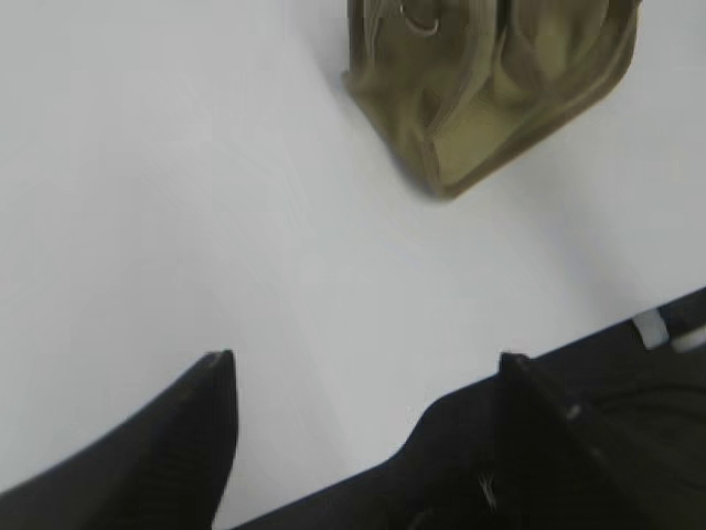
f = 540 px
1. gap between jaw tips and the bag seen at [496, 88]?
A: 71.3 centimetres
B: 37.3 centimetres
B
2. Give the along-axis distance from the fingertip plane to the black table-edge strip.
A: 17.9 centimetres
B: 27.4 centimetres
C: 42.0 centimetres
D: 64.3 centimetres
B
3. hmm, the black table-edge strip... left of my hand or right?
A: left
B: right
B
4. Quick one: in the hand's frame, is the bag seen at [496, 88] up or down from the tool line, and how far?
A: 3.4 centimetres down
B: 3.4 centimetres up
B
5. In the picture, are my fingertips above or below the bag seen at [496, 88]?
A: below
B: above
A
